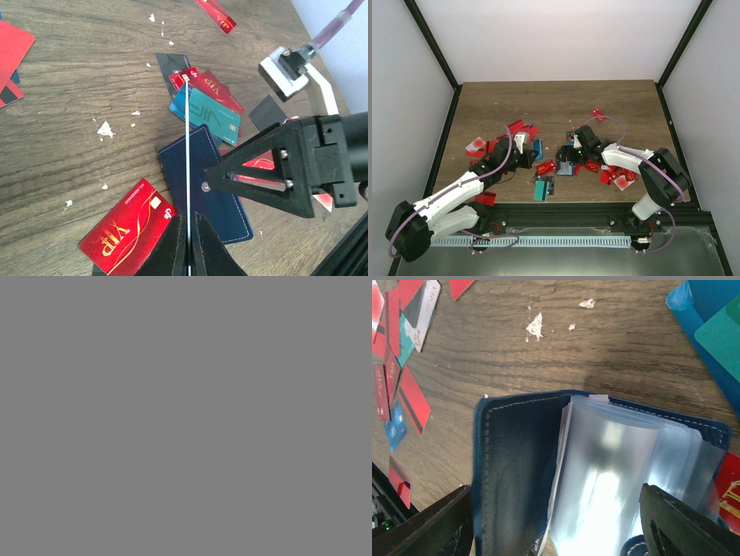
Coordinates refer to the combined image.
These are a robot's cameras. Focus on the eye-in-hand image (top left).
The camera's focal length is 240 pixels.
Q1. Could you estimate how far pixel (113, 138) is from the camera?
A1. 24.5 cm.

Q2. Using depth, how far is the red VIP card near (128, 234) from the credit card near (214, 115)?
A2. 18.8 cm.

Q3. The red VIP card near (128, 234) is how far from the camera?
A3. 21.6 cm.

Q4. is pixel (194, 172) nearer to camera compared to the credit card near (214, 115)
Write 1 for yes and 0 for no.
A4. 1

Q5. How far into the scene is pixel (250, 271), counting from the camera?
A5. 27.0 cm.

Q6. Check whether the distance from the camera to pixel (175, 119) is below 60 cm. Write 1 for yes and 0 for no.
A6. 1

